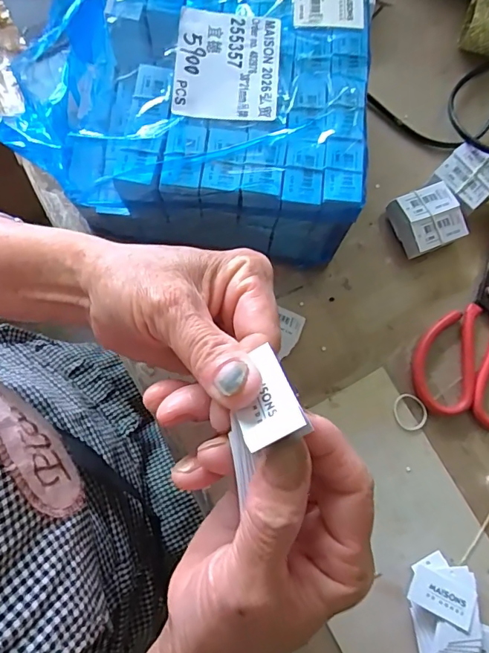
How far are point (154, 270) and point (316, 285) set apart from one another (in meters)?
0.155

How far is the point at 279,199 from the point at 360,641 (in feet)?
0.865

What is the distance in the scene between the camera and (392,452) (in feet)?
0.982

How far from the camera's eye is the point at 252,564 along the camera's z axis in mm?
159

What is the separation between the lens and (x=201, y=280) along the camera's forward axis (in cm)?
19.7

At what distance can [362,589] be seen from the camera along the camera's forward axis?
16.9cm

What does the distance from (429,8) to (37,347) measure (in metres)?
0.448

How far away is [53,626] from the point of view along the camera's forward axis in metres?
0.195

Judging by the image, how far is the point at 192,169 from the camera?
0.257 meters

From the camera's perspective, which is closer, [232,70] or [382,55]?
[232,70]

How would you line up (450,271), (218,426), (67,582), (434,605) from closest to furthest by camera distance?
(218,426), (67,582), (434,605), (450,271)

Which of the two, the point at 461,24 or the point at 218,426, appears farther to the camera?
the point at 461,24

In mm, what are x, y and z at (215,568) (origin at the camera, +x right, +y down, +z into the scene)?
(-11, 88, 169)

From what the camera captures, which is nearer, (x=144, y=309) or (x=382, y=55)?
(x=144, y=309)

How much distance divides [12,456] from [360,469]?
0.155m

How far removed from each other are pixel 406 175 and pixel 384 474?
214 mm

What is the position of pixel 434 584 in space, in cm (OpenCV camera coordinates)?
(11.2, 15.2, 27.3)

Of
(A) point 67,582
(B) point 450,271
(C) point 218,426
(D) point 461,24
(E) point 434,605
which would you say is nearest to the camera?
(C) point 218,426

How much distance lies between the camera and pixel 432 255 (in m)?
0.334

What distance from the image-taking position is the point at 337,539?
169 mm

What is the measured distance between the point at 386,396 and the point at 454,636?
13.9 centimetres

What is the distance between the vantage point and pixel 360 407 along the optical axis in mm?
305

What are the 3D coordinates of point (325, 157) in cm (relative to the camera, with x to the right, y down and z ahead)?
(4.5, -9.5, 26.0)
